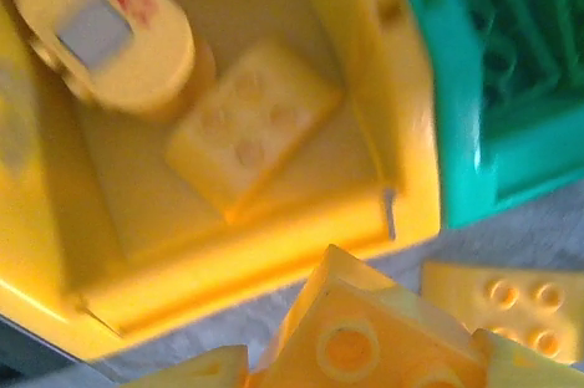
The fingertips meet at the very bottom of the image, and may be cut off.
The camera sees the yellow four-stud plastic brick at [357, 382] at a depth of 7.6 centimeters.
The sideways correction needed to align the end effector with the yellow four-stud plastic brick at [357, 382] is 0.1 centimeters to the right.
